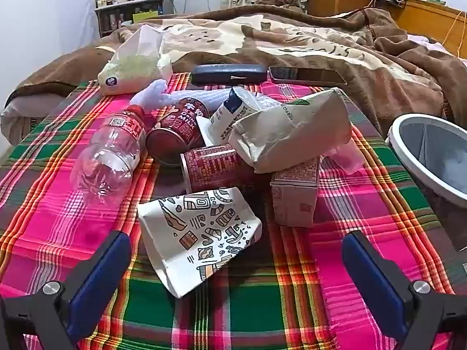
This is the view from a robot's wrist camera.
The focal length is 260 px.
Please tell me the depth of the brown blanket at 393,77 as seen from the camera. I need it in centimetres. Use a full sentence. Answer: The distance between the lens and the brown blanket at 393,77 is 70.2 cm.
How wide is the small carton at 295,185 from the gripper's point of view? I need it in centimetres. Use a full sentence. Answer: The width of the small carton at 295,185 is 3.5 cm.
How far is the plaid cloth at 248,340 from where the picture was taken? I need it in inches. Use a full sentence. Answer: In camera coordinates, the plaid cloth at 248,340 has a depth of 5.4 in.
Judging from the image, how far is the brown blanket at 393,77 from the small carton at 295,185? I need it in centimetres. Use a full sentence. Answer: The 3D distance between the brown blanket at 393,77 and the small carton at 295,185 comes to 75.0 cm.
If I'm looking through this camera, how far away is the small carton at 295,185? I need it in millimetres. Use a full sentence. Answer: From the viewpoint of this photo, the small carton at 295,185 is 187 mm away.
